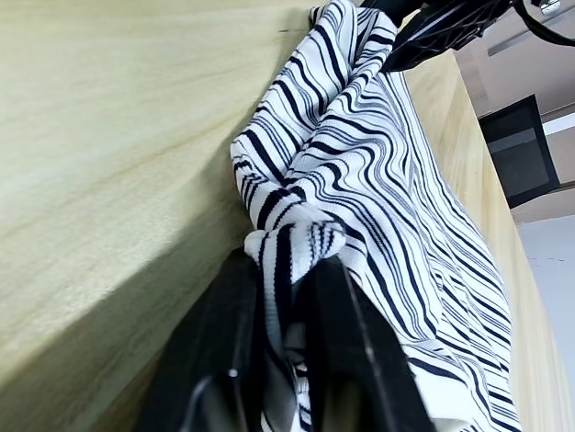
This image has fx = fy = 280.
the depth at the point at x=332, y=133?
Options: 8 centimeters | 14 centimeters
14 centimeters

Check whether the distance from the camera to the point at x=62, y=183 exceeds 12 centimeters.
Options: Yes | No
No

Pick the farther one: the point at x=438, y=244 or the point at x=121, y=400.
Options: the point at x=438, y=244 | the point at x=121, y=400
the point at x=438, y=244

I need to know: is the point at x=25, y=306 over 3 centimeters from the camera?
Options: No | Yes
Yes

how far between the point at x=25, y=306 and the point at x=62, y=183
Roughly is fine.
3 centimeters.

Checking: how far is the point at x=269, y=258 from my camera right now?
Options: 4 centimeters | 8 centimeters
8 centimeters

